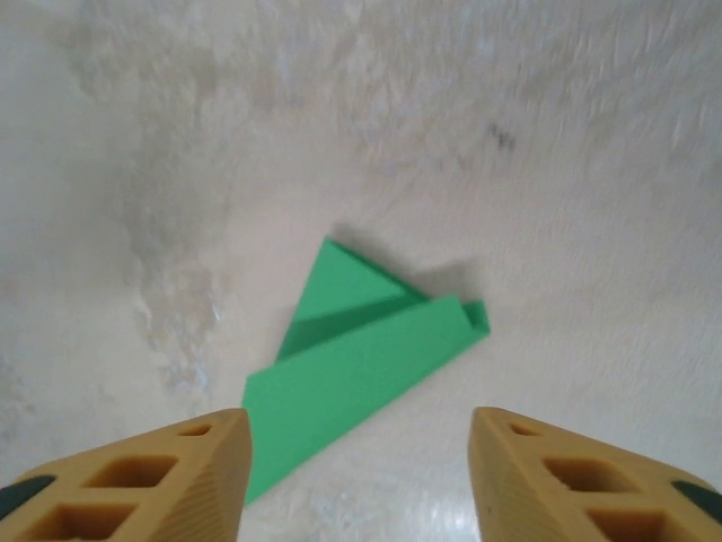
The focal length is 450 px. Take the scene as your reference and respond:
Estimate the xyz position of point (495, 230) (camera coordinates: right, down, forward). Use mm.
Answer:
(52, -14, 169)

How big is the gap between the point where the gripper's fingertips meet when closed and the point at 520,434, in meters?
0.032

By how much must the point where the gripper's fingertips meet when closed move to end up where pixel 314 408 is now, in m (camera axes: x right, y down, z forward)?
(-0.021, 0.030, 0.109)

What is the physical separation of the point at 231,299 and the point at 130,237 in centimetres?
10.9

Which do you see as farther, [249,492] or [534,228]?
[249,492]

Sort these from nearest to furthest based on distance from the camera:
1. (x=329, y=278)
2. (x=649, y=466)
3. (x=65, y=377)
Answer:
(x=649, y=466) < (x=329, y=278) < (x=65, y=377)

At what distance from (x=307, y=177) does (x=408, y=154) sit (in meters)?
0.055

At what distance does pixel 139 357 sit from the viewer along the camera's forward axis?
309 millimetres

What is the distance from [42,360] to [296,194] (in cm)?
32.9

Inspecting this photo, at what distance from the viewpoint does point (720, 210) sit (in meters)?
0.132

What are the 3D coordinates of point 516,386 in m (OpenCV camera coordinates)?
(0.060, 0.045, 0.168)

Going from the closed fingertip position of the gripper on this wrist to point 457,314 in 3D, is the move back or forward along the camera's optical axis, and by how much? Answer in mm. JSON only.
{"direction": "forward", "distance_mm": 71}

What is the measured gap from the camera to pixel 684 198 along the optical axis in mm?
137

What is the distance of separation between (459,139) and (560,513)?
145 millimetres

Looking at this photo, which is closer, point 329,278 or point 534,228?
point 534,228

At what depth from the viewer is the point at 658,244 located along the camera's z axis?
0.141 meters

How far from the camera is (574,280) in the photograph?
155 millimetres

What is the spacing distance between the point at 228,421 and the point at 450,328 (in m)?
0.104

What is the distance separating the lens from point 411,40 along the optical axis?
7.24 inches

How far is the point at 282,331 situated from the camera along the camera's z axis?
0.233 metres

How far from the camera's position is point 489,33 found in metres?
0.167

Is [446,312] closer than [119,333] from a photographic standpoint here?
Yes

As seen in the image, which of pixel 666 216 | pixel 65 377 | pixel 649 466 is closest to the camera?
pixel 649 466

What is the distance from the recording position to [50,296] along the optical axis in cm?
38.0

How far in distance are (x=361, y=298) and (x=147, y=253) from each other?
0.587 ft

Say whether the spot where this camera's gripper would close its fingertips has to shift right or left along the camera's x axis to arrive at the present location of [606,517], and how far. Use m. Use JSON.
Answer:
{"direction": "right", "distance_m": 0.032}

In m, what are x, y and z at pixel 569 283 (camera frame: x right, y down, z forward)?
(0.075, 0.006, 0.156)
